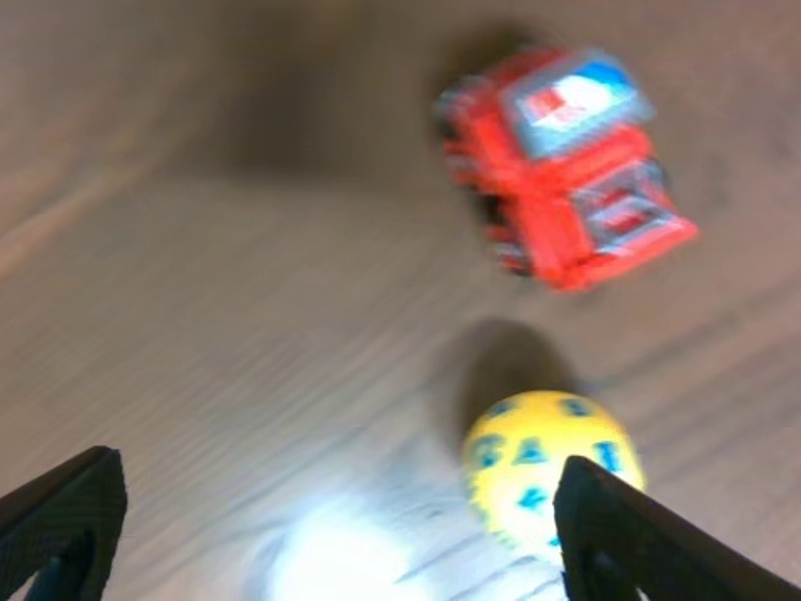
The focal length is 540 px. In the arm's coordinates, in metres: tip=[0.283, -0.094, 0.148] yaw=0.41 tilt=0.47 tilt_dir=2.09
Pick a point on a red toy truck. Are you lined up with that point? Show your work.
Red toy truck: at (571, 167)
Where the gripper would land: (352, 385)
Error right in the image ≈ 0.079 m
Error up in the image ≈ 0.086 m
Image right, in the arm's axes = (cos(yaw), sin(yaw)) = (cos(0.41), sin(0.41)) = (0.917, 0.399)
Image up, in the arm's axes = (-sin(yaw), cos(yaw)) = (-0.399, 0.917)
Move = error right · image right + error up · image up = 0.079 · (0.917, 0.399) + 0.086 · (-0.399, 0.917) = (0.038, 0.110) m
Target = tip + move = (0.283, -0.094) + (0.038, 0.110) = (0.321, 0.016) m
Distance to move = √(0.038² + 0.110²) = 0.116 m
Lined up (within 0.02 m)? 0.116 ≥ 0.02, so no
